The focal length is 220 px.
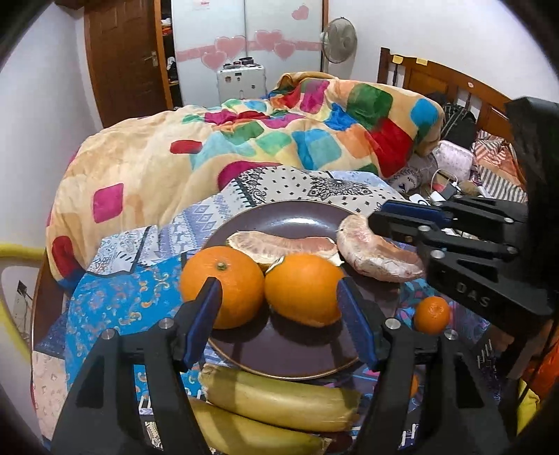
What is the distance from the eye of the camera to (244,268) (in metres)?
0.154

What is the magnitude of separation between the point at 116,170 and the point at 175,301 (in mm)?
425

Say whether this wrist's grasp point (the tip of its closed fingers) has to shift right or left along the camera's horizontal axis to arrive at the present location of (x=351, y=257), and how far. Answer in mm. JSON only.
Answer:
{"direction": "right", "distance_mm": 65}

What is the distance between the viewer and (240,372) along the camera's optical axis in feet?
0.404

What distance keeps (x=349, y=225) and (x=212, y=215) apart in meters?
0.230

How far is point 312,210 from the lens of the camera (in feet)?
0.824

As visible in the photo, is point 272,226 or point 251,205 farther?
point 251,205

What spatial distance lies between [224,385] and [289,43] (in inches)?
87.21

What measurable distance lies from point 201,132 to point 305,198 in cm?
43.1

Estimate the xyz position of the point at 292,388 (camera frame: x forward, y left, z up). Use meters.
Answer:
(0.111, -0.008, -0.106)

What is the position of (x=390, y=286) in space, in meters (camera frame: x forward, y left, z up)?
(0.171, -0.100, -0.054)

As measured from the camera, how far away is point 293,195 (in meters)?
0.356

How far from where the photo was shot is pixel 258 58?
57.58 inches

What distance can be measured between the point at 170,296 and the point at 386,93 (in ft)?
2.298

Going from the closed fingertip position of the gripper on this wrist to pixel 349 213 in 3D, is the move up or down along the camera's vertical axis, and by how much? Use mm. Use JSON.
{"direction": "up", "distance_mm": 49}

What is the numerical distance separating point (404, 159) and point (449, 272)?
1.771 feet

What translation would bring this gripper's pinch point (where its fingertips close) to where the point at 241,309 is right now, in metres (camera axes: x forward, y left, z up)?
(0.011, 0.027, -0.024)

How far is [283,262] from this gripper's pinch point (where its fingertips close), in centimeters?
1.9

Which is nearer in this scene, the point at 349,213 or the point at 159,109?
the point at 349,213

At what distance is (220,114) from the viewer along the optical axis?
29.49 inches

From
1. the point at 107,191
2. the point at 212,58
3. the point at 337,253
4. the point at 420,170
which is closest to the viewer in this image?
the point at 337,253

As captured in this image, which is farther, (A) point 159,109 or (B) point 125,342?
(A) point 159,109

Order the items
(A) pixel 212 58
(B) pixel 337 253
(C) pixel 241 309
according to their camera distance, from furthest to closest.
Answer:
(A) pixel 212 58 → (B) pixel 337 253 → (C) pixel 241 309

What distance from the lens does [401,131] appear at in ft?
1.566

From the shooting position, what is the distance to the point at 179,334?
72 mm

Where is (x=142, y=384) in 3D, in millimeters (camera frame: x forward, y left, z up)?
(124, 124, -143)

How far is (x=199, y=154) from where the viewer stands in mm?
418
